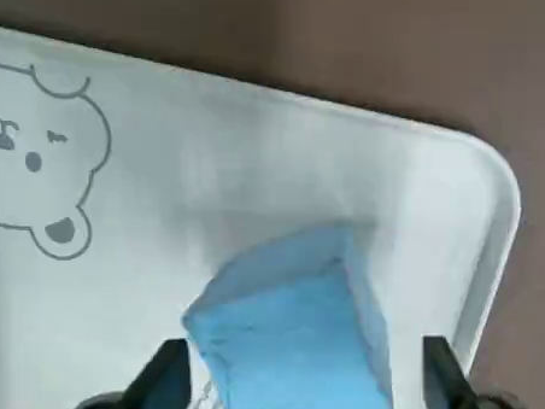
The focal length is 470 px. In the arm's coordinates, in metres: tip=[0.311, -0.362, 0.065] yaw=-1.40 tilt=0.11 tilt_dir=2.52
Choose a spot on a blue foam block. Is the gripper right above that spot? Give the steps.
Blue foam block: at (291, 334)
Going straight down, the gripper lands at: (309, 353)
Gap right in the image ≈ -0.005 m
Gap up in the image ≈ 0.010 m
Image right, in the arm's axes = (cos(yaw), sin(yaw)) = (cos(-1.40), sin(-1.40)) = (0.170, -0.985)
Image up, in the arm's axes = (-sin(yaw), cos(yaw)) = (0.985, 0.170)
Move = gap right * image right + gap up * image up = -0.005 * (0.170, -0.985) + 0.010 * (0.985, 0.170) = (0.009, 0.007) m
New position = tip + move = (0.311, -0.362) + (0.009, 0.007) = (0.320, -0.355) m
Distance to move = sqrt(0.009^2 + 0.007^2) = 0.011 m
Lined up (within 0.02 m)? 0.011 < 0.02, so yes
